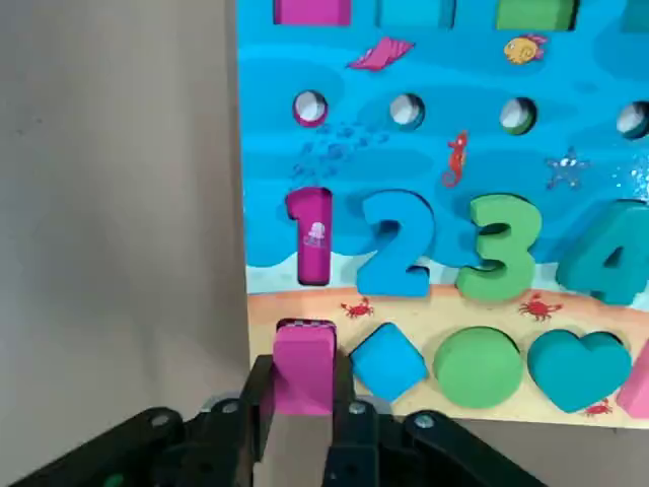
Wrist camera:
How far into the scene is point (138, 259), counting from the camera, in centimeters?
15.6

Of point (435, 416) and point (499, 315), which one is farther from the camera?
point (499, 315)

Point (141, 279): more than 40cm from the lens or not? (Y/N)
N

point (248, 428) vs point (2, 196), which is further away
point (2, 196)

